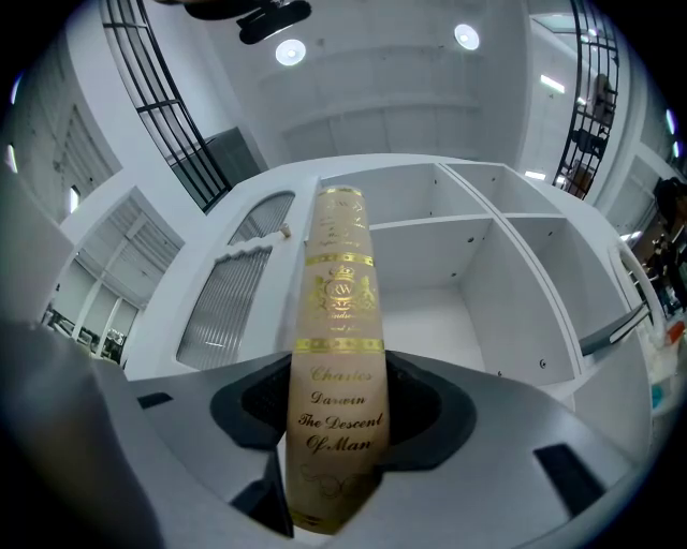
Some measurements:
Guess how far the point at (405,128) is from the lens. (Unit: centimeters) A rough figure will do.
236 cm from the camera.

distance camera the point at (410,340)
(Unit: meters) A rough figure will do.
0.37 m, roughly.

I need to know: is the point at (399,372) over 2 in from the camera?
Yes.

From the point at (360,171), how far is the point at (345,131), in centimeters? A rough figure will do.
approx 317 cm

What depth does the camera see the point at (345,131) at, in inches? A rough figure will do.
101 in, roughly.

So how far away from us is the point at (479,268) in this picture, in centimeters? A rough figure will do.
I'd say 32 cm.

